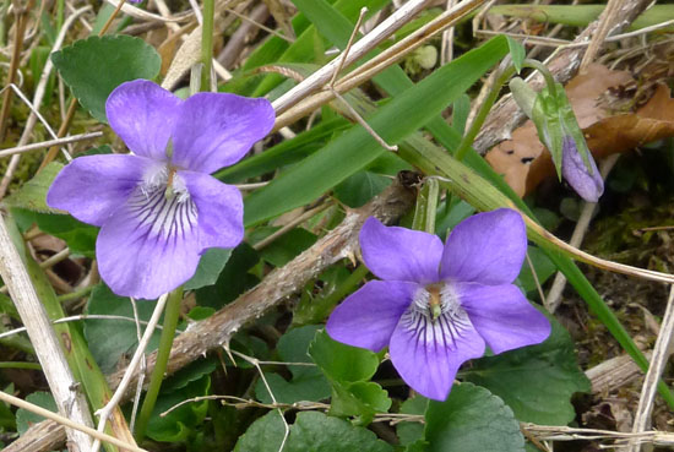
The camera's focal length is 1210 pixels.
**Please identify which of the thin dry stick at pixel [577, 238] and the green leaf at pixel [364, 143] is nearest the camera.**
The green leaf.

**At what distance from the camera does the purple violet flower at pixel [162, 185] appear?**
12.2 centimetres.

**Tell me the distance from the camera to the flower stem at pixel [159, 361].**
12.9 centimetres.

